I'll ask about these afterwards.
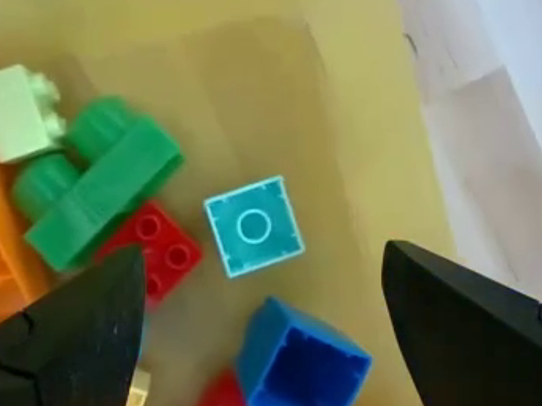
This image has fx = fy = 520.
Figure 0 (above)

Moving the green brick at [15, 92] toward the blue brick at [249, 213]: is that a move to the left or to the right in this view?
right
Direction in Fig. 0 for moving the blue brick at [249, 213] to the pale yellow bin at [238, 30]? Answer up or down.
up
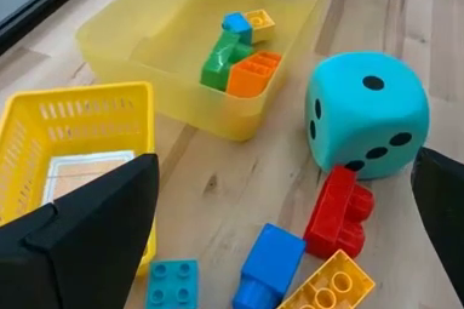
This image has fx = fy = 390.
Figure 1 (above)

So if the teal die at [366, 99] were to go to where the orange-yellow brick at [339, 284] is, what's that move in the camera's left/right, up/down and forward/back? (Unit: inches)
left by 1.1 / down by 4.8 / back by 1.3
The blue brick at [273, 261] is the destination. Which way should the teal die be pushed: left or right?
left
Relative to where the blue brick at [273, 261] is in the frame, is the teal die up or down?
up
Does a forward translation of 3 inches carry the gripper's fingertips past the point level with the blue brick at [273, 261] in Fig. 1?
Nope
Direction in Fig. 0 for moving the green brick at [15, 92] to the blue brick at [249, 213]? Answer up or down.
down
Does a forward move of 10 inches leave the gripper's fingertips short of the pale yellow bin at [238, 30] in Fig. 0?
Nope
